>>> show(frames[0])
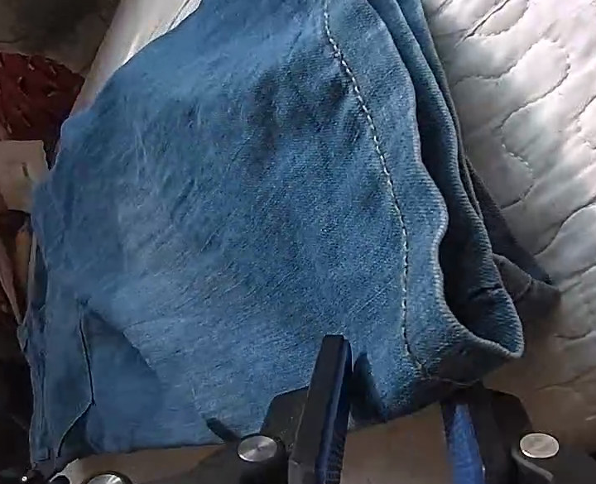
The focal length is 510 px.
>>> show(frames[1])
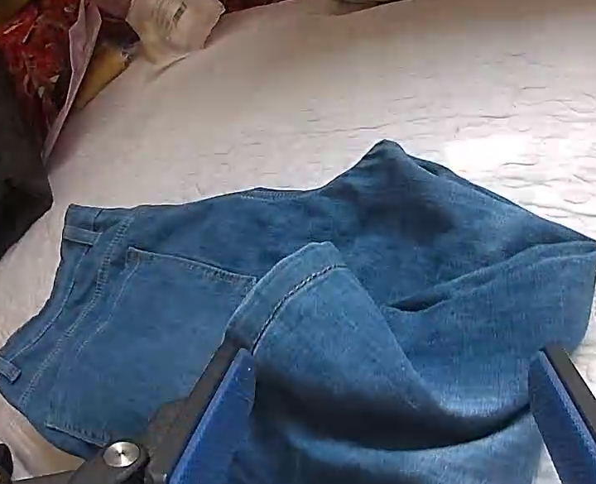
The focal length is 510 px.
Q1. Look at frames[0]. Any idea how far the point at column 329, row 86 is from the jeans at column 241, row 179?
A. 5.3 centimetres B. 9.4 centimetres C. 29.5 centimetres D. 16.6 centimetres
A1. A

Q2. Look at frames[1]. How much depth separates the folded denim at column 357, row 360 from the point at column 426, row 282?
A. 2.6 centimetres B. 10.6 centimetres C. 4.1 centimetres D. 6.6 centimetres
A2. C

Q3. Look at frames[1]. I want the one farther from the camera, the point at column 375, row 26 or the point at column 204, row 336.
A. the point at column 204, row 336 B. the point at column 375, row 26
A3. B

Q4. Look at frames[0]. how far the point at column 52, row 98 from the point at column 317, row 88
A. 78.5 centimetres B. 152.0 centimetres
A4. A

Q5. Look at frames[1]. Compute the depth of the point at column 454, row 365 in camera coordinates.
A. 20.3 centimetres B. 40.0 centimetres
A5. A

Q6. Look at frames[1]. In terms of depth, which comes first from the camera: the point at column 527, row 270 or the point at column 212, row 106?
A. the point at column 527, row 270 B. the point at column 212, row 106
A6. A

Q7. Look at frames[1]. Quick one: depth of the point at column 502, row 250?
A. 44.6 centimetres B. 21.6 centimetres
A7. B

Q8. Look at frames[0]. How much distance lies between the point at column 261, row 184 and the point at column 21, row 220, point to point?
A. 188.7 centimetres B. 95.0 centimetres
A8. B

